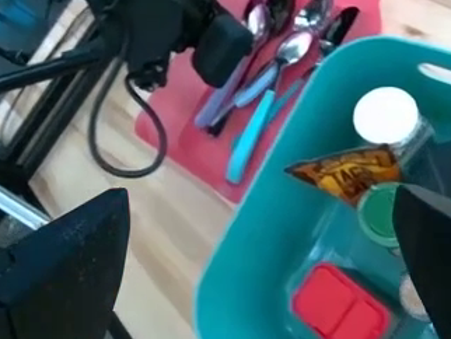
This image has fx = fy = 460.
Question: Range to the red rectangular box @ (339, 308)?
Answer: It's 13.1 in away.

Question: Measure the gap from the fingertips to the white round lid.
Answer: Estimated at 9.9 in.

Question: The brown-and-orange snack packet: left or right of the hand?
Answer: Right, judging by the image.

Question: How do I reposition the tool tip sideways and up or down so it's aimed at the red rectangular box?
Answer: Just 2.8 in to the right and 7.1 in down.

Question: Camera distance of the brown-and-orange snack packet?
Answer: 14.3 in.

